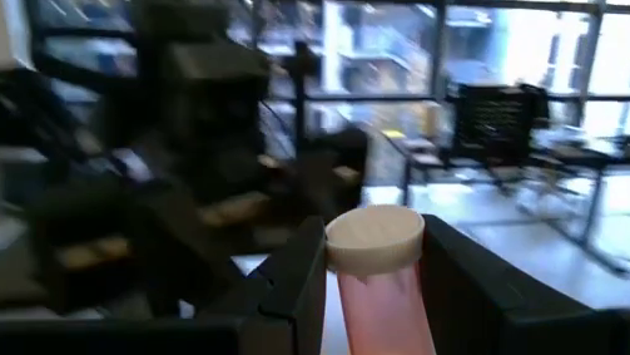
Estimate depth: the pink medicine bottle located at (380,306). Give it in feet. Format: JSON
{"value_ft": 0.3}
Point (232,67) vs point (326,87): is the first one nearer the camera? Format: JSON
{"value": true}
In this picture, how far from the camera is point (544,67) in feet? Format: JSON
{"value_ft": 12.0}
From this vantage point, how far off is point (613,64) in feet? Format: JSON
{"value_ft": 12.4}
How far does the camera sit from point (471,203) in feet? Format: JSON
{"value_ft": 11.5}
Along the viewing direction, how far away is point (460,77) in feet? Format: JSON
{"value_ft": 11.8}
